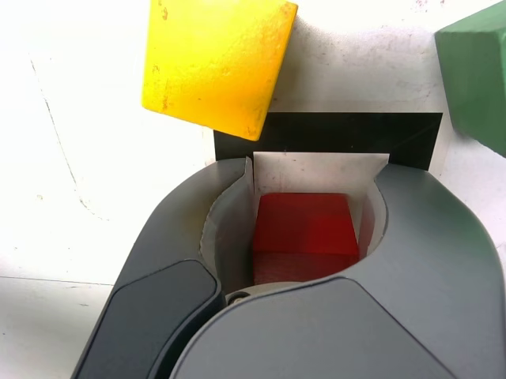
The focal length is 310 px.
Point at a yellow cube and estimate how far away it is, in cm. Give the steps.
Position in the image: (217, 60)
Edge pixels: (147, 34), (278, 73)
Span in pixels = √((278 − 147)² + (73 − 34)²) = 137 px
Physical span ≈ 4.0 cm
Depth = focal length × physical span ÷ span in pixels = 310 × 4.0 ÷ 137 = 9.1 cm
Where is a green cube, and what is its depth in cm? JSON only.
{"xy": [478, 75], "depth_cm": 9.5}
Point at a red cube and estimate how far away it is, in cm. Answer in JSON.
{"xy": [306, 226], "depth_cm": 12.8}
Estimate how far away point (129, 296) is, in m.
0.07
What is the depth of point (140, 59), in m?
0.13
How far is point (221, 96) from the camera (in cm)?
9.4
